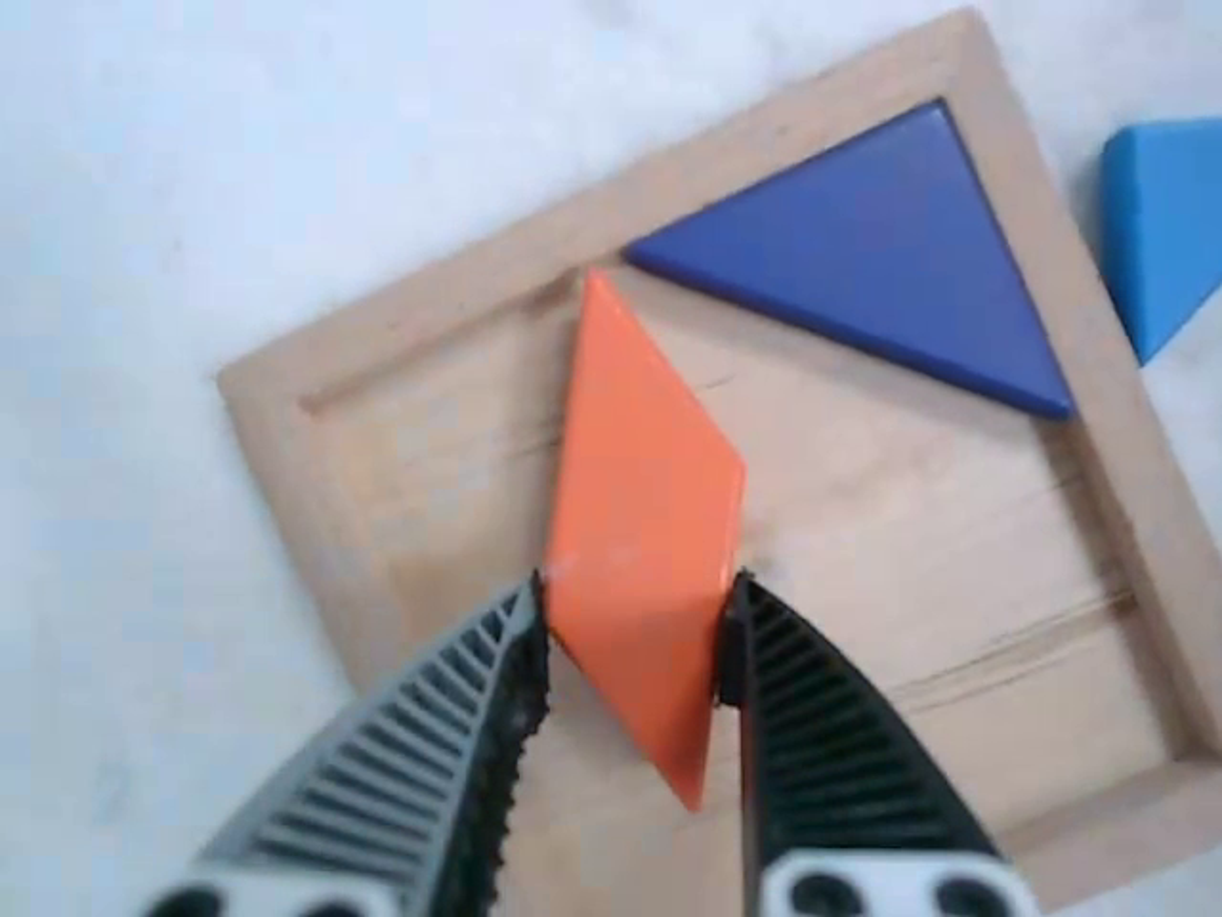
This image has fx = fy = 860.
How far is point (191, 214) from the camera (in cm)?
13.6
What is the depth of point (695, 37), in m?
0.131
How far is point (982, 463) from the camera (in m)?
0.128
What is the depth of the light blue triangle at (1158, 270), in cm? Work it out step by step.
Physical size ~ 3.2 cm
Edge pixels: (1158, 121), (1158, 352)
Apparent size = 352 - 121 = 231 px
Depth = focal length * physical size / apparent size = 860 * 3.2 / 231 = 11.9 cm
